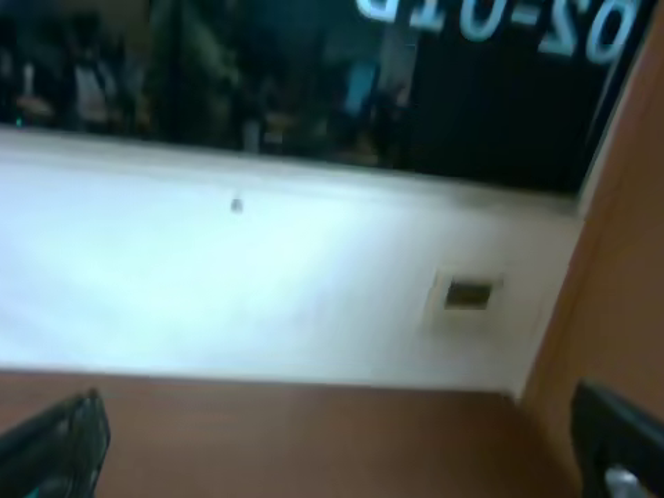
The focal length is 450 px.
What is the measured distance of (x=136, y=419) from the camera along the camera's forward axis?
0.681 meters

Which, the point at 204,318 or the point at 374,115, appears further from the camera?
the point at 204,318

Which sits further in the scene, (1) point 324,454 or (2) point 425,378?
(2) point 425,378

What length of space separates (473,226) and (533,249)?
125 millimetres

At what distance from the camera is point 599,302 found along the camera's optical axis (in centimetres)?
72.6

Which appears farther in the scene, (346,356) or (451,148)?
(346,356)

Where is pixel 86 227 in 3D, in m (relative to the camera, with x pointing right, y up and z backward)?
(-0.365, 0.032, -0.656)

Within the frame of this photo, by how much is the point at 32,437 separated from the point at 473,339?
2.798 feet

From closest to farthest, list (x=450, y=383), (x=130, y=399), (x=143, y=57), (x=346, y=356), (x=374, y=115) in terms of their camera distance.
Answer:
(x=143, y=57) < (x=374, y=115) < (x=130, y=399) < (x=346, y=356) < (x=450, y=383)

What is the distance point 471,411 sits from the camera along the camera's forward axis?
826 millimetres

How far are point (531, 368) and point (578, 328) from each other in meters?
0.151

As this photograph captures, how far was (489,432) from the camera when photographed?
0.788 metres

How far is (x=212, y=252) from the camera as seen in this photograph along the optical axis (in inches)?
27.57

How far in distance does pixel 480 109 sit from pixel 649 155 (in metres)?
0.250

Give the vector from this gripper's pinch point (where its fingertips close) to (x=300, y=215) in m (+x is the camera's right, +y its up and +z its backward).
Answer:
(-0.046, 0.087, -0.597)

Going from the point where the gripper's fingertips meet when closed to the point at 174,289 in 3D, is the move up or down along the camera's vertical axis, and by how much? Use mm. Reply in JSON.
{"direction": "down", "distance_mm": 32}

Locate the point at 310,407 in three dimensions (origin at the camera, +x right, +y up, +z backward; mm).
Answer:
(-37, -271, -766)

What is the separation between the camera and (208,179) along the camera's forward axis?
64.8 cm

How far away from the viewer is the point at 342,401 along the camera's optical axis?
0.790 meters

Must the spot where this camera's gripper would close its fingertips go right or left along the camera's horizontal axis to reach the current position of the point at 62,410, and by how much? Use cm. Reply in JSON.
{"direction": "left", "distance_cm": 4.6}

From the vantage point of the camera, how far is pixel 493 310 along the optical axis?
825 millimetres

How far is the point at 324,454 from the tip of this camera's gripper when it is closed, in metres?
0.653

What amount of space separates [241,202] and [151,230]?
0.143 meters

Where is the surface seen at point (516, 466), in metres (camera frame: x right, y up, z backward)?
(0.299, -0.353, -0.730)

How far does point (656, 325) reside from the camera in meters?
0.621

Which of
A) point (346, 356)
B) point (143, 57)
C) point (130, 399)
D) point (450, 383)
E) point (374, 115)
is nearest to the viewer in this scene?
point (143, 57)

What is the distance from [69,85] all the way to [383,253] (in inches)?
20.39
